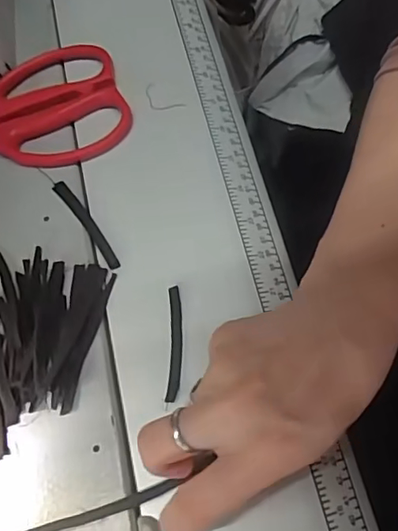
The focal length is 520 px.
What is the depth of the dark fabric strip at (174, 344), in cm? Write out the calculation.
Edges: (176, 285), (172, 403)
Actual size ≈ 6.8 cm
Size in pixels = sqrt((176 - 172)^2 + (403 - 285)^2) = 118 px
Distance from the camera = focal length * actual size / size in pixels = 520 * 6.8 / 118 = 30.0 cm
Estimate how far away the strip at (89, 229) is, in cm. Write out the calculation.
Edges: (57, 182), (118, 267)
Actual size ≈ 6.7 cm
Size in pixels = sqrt((118 - 57)^2 + (267 - 182)^2) = 105 px
Distance from the camera = focal length * actual size / size in pixels = 520 * 6.7 / 105 = 33.2 cm
